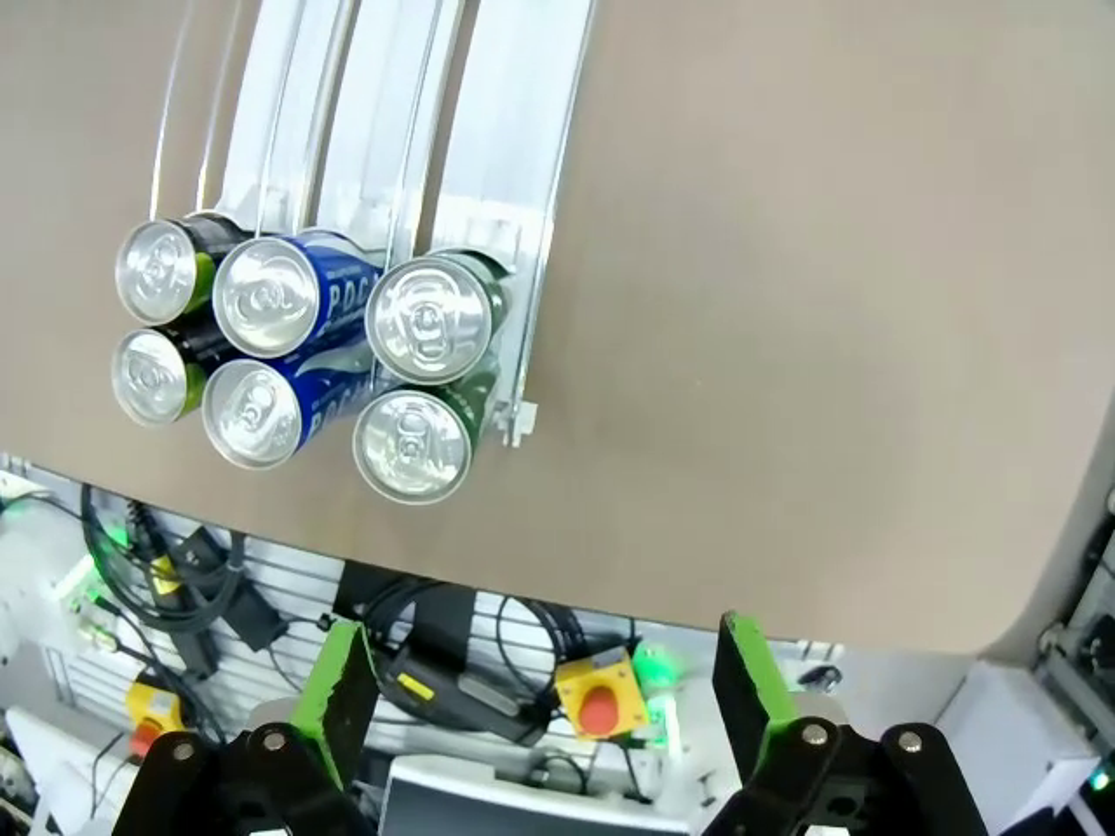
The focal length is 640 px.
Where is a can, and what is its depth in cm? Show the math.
Pixel: (436, 314)
Endpoints: (438, 253), (438, 384)
Apparent span = 384 - 253 = 131 px
Actual span ≈ 5.2 cm
Distance from the camera = focal length × actual span / apparent span = 640 × 5.2 / 131 = 25.4 cm
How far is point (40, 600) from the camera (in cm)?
50.6
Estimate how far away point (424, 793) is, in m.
0.636
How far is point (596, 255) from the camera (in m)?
0.370
